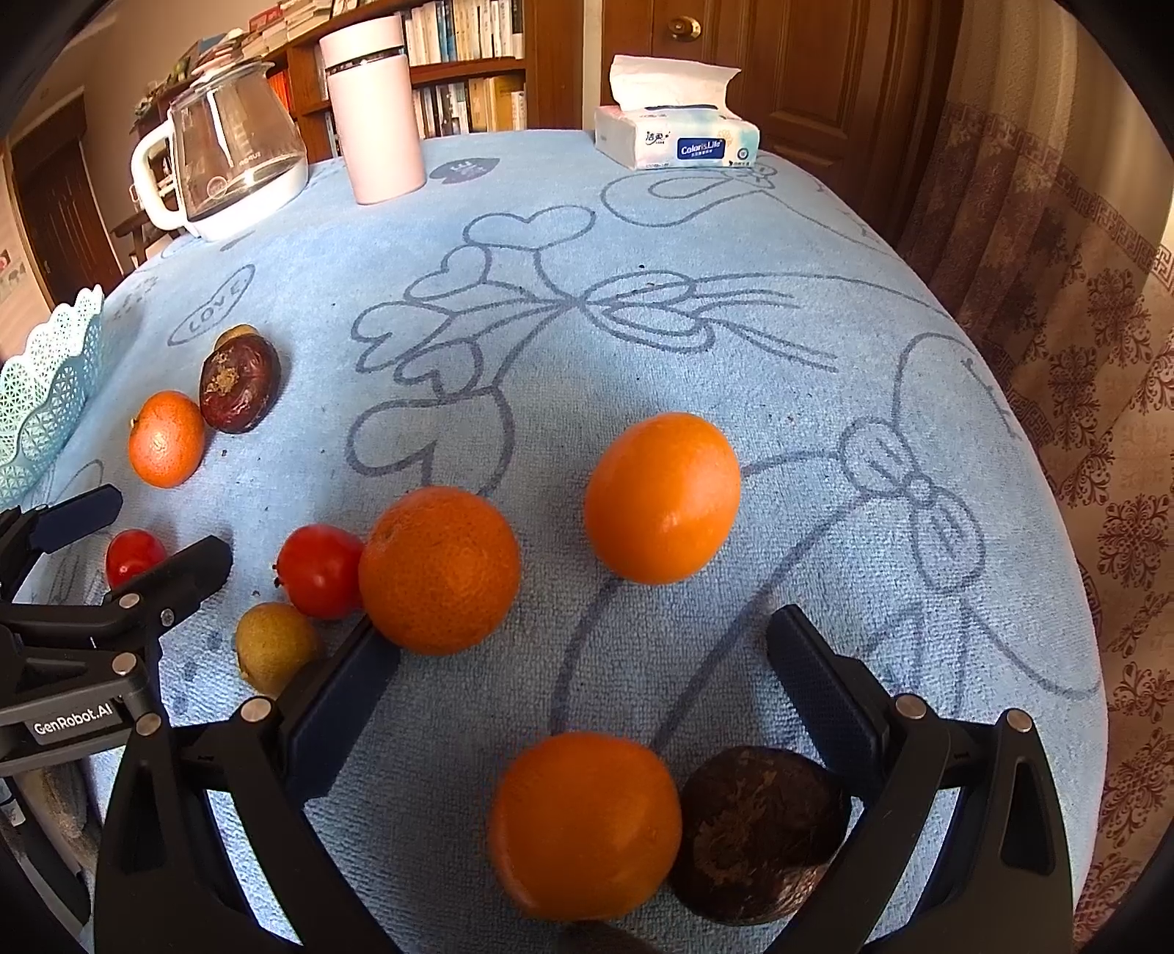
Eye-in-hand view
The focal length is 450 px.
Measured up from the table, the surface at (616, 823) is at 2.8cm.
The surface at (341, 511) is 0.0cm above the table.
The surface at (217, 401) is 1.7cm above the table.
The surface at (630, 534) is 2.3cm above the table.
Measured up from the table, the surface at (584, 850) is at 2.7cm.
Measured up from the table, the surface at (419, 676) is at 0.0cm.
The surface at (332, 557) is 2.0cm above the table.
